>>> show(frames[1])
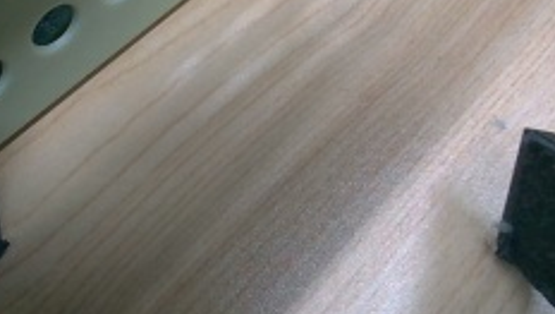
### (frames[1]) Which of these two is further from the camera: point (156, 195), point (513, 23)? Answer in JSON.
{"result": "point (513, 23)"}

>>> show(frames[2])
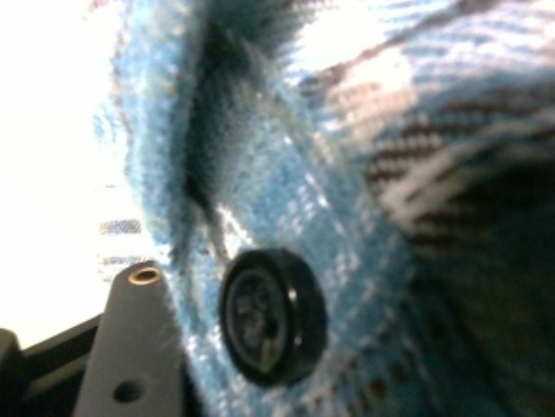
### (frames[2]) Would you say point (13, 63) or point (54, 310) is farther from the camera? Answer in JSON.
{"result": "point (13, 63)"}

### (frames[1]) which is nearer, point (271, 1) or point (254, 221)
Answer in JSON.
{"result": "point (254, 221)"}

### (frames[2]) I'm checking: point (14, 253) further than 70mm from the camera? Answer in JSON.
{"result": true}

